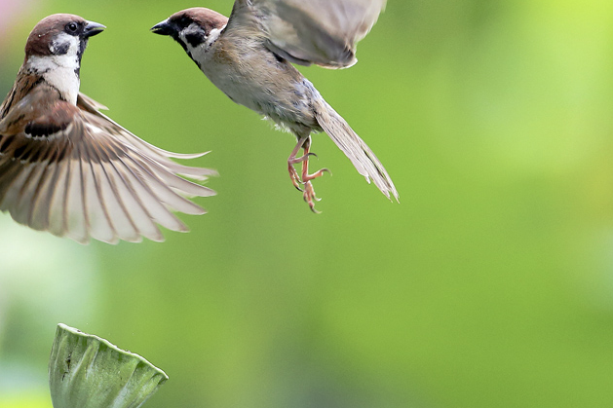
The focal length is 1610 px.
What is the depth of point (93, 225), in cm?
60.1
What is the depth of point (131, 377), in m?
0.634
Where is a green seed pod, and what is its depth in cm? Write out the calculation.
Pixel: (97, 380)
Endpoints: (50, 364), (149, 398)
Span in the image = sqrt((149 - 50)^2 + (398 - 364)^2) = 105 px
True span ≈ 4.1 cm
Depth = focal length * true span / span in the image = 1610 * 4.1 / 105 = 62.9 cm
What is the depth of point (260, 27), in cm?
61.7
